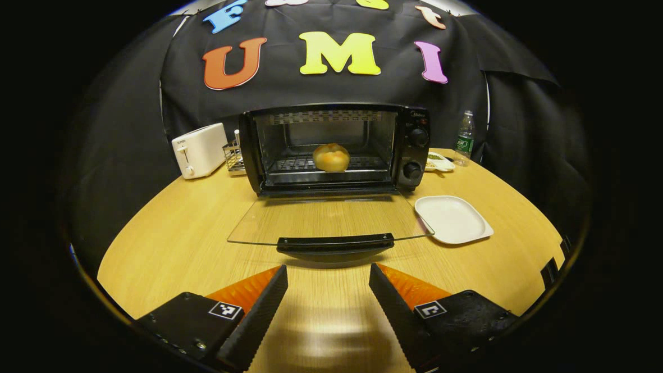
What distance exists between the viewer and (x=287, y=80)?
54.4 cm

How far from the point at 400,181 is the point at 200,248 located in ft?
1.231

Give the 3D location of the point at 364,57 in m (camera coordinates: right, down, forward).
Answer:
(0.128, -0.577, 0.521)

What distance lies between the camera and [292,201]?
0.331 meters

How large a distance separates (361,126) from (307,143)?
153mm

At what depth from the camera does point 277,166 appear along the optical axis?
36.0 centimetres

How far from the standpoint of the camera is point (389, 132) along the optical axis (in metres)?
0.296

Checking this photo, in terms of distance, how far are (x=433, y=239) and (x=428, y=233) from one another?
0.013 m

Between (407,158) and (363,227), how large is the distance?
0.154 meters

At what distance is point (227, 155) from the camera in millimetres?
434

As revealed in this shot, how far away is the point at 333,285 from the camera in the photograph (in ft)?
0.579

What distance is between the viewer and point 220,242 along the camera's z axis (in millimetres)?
233

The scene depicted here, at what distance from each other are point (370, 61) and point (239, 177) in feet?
2.209

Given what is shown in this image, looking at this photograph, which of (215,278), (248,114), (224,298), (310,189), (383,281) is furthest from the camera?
(310,189)

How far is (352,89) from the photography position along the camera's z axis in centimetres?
58.5

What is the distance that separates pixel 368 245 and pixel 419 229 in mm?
114

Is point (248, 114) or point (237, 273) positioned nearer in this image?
point (237, 273)

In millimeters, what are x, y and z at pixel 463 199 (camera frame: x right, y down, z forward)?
(285, 30, 310)

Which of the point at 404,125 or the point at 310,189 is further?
the point at 310,189

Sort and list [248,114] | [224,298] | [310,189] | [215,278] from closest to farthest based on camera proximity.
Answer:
[224,298] → [215,278] → [248,114] → [310,189]

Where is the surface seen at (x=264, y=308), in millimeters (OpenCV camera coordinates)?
(-41, 83, 79)

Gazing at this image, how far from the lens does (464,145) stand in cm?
43.5

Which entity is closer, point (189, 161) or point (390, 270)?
point (390, 270)
